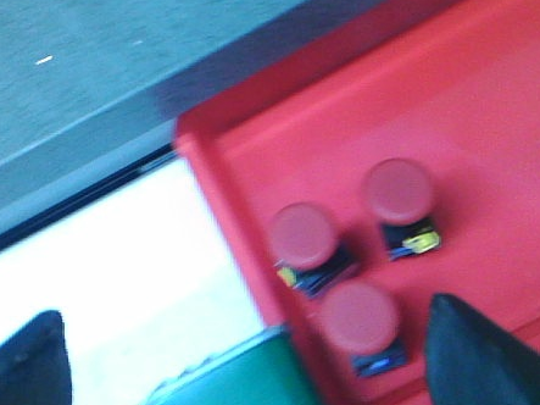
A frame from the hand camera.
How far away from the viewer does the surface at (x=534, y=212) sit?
~371 mm.

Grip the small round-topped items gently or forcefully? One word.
Gently

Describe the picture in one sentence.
A blurry close-up shows three small dark items with round red tops in a red tray, next to a bright white surface and a green object, with dark gripper tips at the lower edges.

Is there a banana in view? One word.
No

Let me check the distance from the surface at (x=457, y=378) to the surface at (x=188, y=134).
~335 mm.

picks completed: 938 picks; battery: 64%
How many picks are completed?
938 picks

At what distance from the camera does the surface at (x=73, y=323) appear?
~415 mm.

